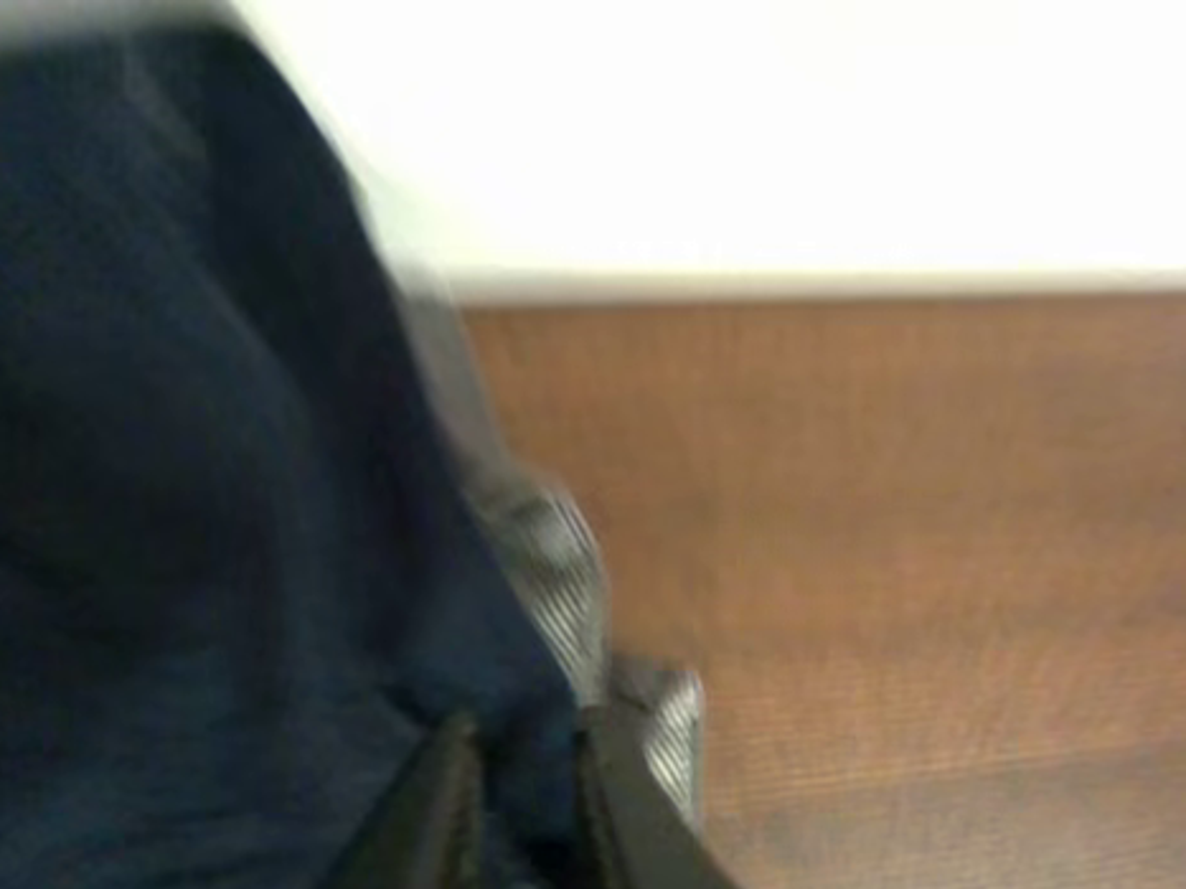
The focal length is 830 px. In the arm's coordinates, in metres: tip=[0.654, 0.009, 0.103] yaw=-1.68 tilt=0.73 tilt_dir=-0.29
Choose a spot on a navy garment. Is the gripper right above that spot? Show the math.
Navy garment: at (120, 608)
Spot straight below the gripper: (457, 714)
Gap right in the image ≈ -0.078 m
Gap up in the image ≈ 0.023 m
Image right, in the arm's axes = (cos(yaw), sin(yaw)) = (cos(-1.68), sin(-1.68)) = (-0.109, -0.994)
Image up, in the arm's axes = (-sin(yaw), cos(yaw)) = (0.994, -0.109)
Move = gap right × image right + gap up × image up = -0.078 × (-0.109, -0.994) + 0.023 × (0.994, -0.109) = (0.031, 0.075) m
Target = tip + move = (0.654, 0.009) + (0.031, 0.075) = (0.685, 0.084) m
Distance to move = √(0.031² + 0.075²) = 0.081 m
Lined up (within 0.02 m)? 0.081 ≥ 0.02, so no
